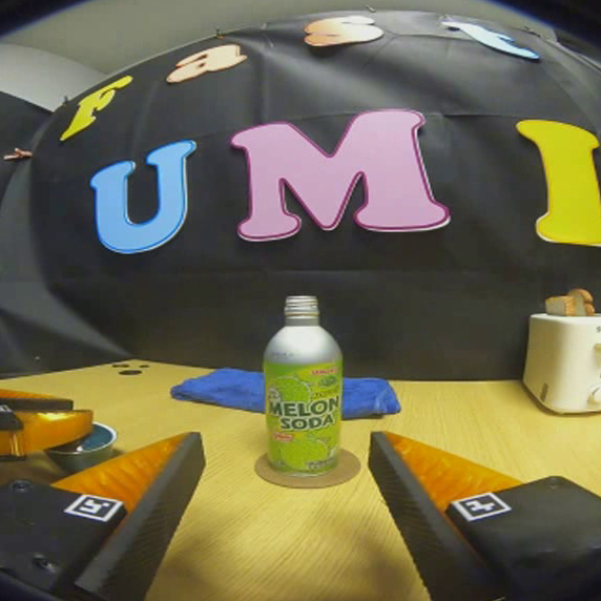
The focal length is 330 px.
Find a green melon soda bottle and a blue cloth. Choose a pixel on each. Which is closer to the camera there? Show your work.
Green melon soda bottle: at (301, 358), depth ~ 26.1 cm
Blue cloth: at (230, 388), depth ~ 55.4 cm
Compare the depths: 26.1 < 55.4
Closer: green melon soda bottle
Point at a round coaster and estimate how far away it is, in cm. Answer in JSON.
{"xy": [348, 469], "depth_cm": 30.0}
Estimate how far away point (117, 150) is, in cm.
64.7
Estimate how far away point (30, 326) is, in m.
0.851
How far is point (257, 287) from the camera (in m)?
0.645
